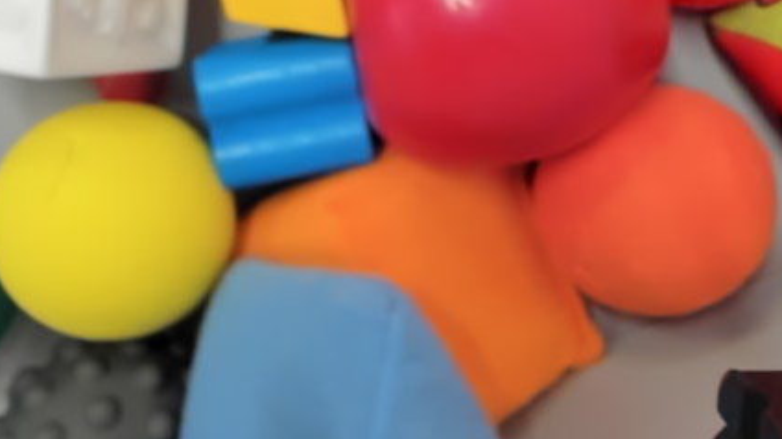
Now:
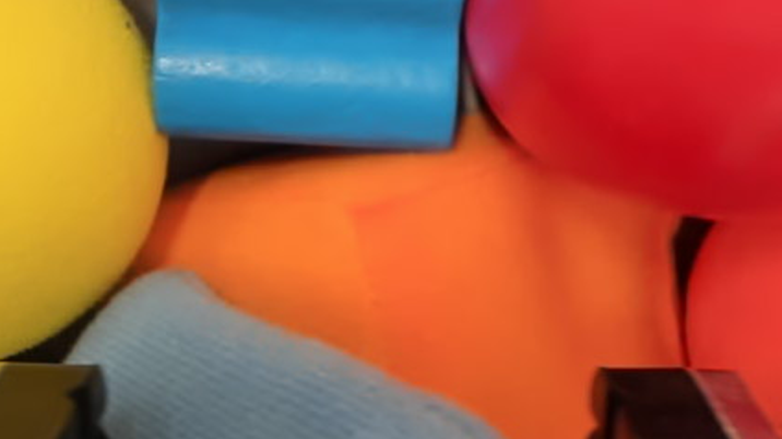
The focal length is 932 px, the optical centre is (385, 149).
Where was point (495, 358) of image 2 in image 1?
[419, 263]
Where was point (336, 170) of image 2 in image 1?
[319, 187]
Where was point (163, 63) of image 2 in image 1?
[220, 154]
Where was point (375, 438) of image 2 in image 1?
[340, 295]
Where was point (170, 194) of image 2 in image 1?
[241, 219]
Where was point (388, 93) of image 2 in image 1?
[333, 142]
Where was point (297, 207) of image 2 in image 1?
[304, 211]
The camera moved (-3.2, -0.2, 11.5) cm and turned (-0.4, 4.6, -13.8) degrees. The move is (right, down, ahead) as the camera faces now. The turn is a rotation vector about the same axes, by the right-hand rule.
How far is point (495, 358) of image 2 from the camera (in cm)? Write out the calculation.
In image 1: (419, 263)
Lens distortion: small
Corrected for the turn = (419, 263) rotated by (0.4, -4.6, 13.8) degrees = (317, 252)
Shift in x = 317 - 495 = -178 px
Pixels from centre = 317 - 385 = -68 px
Depth = (focal length * move right - pixels from centre * move ahead) / shift = (932 * (-3.2) - (-68) * 11.5) / (-178) = (-2982.4 - (-782)) / (-178) = -2200.4 / (-178) = 12.4 cm
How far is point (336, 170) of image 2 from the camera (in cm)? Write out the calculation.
In image 1: (319, 187)
Lens distortion: small
Corrected for the turn = (319, 187) rotated by (0.4, -4.6, 13.8) degrees = (237, 155)
Shift in x = 237 - 336 = -99 px
Pixels from centre = 237 - 385 = -148 px
Depth = (focal length * move right - pixels from centre * move ahead) / shift = (932 * (-3.2) - (-148) * 11.5) / (-99) = (-2982.4 - (-1702)) / (-99) = -1280.4 / (-99) = 12.9 cm
